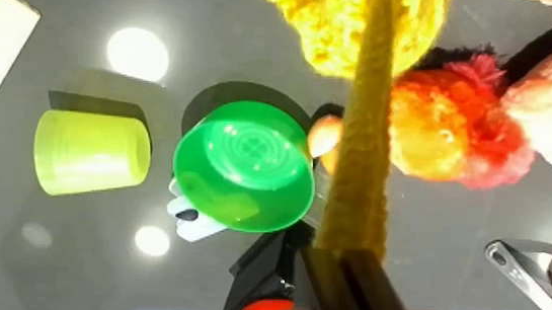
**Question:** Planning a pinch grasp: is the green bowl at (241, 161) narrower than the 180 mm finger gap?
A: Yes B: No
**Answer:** A

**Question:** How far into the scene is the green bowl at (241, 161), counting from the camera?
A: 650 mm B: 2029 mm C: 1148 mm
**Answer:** A

